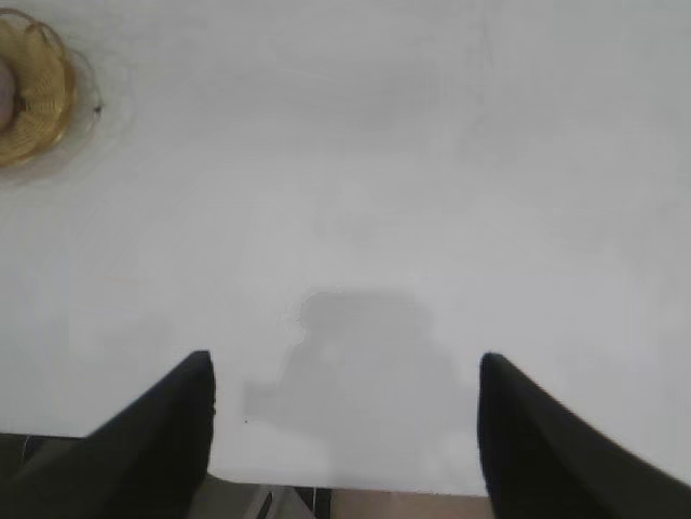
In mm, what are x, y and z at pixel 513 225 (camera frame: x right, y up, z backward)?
(116, 16, -392)

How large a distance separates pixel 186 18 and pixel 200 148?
0.332 ft

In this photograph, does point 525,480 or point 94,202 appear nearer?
point 525,480

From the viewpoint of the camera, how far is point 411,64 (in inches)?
16.15

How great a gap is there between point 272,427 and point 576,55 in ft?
1.12

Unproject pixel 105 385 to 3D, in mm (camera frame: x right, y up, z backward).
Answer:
(-165, -93, -379)

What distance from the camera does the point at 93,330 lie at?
1.263 feet

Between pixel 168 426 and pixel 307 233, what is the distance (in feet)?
1.00

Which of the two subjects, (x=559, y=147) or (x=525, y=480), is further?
(x=559, y=147)

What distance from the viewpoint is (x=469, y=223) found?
392 millimetres

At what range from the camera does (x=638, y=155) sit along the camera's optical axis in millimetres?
398

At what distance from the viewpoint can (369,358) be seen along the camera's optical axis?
1.244 ft

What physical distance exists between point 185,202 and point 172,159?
0.111 ft

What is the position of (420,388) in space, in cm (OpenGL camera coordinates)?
(4.8, -9.5, -37.6)

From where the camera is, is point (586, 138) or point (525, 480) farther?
point (586, 138)

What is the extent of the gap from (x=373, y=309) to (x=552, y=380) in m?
0.13

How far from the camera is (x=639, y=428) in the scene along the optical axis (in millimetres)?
369

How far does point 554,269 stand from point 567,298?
0.071 feet

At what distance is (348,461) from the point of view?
0.37 metres

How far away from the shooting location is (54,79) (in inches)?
15.20

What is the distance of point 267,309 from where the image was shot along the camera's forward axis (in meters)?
0.39
